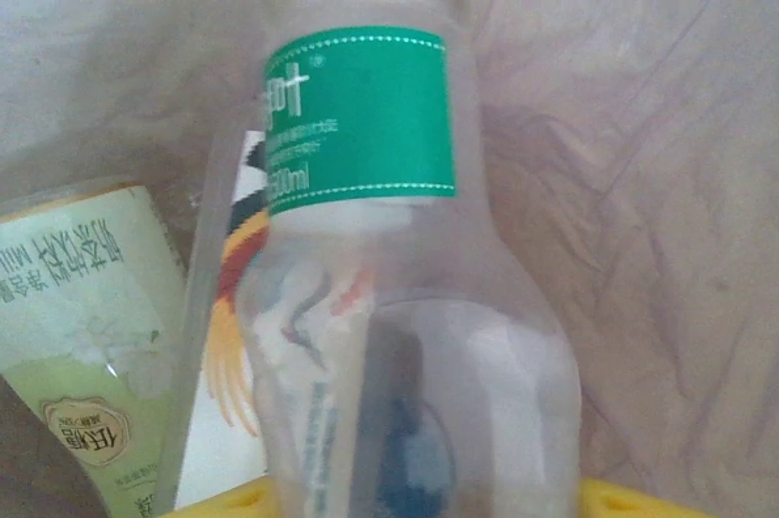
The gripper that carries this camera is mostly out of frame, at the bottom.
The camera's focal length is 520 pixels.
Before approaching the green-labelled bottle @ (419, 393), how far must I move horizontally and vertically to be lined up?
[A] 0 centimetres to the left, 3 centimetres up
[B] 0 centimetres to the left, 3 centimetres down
A
